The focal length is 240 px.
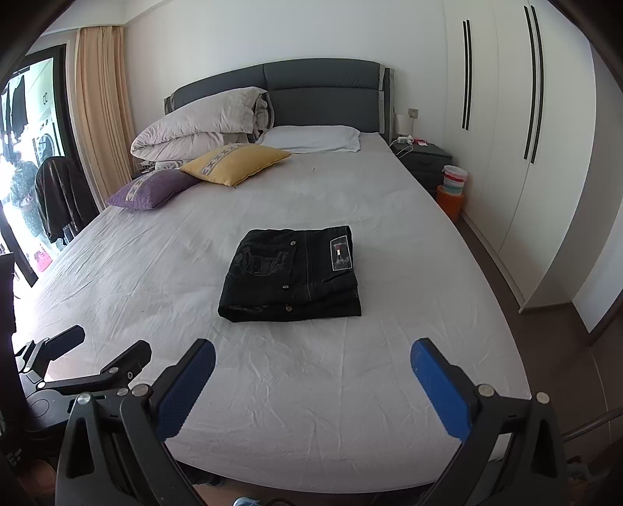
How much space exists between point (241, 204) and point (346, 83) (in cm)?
144.1

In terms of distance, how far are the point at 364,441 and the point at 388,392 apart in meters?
0.079

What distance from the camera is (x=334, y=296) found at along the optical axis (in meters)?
0.395

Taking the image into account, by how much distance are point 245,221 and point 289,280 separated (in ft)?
1.084

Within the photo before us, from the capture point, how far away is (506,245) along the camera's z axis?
104.8cm

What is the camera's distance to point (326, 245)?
477mm

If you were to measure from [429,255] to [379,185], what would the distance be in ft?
1.430

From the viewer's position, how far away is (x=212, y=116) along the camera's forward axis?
1126mm

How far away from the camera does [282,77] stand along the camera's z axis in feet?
4.495

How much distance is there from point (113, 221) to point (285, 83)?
1534 millimetres

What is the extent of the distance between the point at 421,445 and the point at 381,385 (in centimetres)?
10.9

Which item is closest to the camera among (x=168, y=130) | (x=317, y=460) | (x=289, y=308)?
(x=317, y=460)

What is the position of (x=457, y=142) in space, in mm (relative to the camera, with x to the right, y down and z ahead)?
(1180, -1032, 1439)

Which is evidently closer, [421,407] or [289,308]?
[421,407]

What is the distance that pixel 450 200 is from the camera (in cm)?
147.6

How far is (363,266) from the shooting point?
0.488 meters

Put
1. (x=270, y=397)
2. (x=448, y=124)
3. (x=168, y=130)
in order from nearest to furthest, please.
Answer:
(x=270, y=397) → (x=168, y=130) → (x=448, y=124)

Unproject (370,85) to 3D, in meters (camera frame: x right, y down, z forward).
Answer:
(0.459, -1.429, 1.376)

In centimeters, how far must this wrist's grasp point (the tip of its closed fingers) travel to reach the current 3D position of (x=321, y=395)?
21.3

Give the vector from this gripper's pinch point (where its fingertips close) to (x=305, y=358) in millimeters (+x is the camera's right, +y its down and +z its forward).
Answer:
(-9, 95, 210)

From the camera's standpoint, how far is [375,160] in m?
1.116

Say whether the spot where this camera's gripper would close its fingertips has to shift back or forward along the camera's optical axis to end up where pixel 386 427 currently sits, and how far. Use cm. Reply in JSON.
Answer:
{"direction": "forward", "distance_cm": 12.1}

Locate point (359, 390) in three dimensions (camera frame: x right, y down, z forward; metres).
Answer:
(0.068, 0.167, 0.295)

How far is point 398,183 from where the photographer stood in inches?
33.71

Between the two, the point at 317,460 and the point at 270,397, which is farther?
the point at 270,397

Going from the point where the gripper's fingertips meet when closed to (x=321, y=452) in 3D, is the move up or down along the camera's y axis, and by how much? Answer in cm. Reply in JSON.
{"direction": "down", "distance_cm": 19.1}

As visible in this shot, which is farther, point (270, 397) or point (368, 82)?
point (368, 82)
